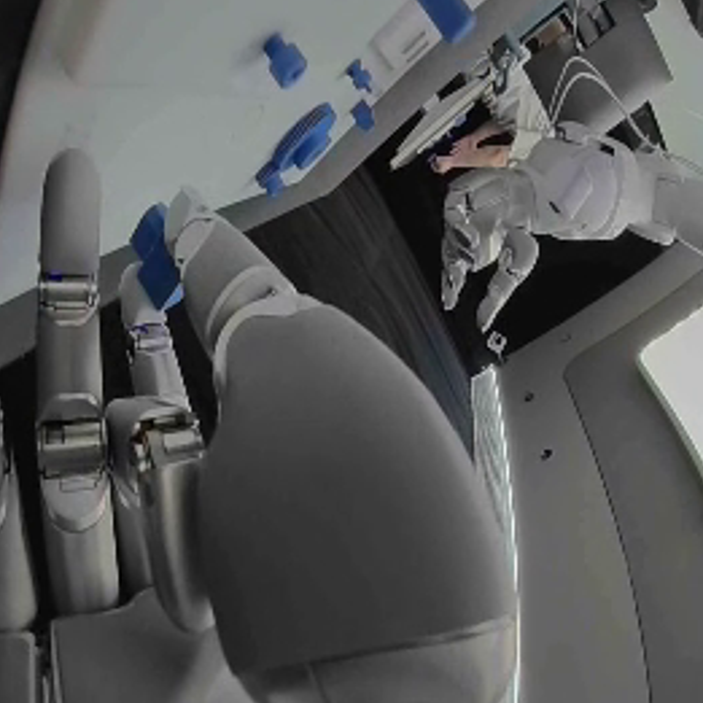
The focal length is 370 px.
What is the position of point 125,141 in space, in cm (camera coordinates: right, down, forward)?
(-8.4, -6.8, 11.3)

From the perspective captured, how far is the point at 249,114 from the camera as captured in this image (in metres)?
0.181

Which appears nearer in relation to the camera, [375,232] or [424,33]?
[424,33]

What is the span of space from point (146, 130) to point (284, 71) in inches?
2.31

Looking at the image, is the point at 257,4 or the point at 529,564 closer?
the point at 257,4

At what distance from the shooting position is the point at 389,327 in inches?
68.75

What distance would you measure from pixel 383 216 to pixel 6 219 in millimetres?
2661

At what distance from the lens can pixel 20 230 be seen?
0.096 metres

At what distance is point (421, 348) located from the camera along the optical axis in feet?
7.043

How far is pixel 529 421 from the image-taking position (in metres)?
2.427

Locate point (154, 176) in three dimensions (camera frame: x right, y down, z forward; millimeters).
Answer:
(-95, -73, 156)

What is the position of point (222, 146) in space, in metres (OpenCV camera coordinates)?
(-0.070, -0.097, 0.189)

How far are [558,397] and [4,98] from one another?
281.3 centimetres

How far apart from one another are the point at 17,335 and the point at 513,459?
8.228ft

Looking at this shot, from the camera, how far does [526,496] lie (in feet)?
6.421

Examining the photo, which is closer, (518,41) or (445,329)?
(518,41)

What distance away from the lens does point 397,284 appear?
2194mm

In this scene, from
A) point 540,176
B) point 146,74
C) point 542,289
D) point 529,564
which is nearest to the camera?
point 146,74

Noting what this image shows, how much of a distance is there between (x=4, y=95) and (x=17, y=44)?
0.014 m

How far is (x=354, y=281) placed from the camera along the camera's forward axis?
1.535 meters

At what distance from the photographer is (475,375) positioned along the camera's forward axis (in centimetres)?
336.6

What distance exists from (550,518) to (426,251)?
189.5 cm

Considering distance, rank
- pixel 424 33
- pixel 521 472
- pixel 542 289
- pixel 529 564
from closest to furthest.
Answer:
pixel 424 33 < pixel 529 564 < pixel 521 472 < pixel 542 289
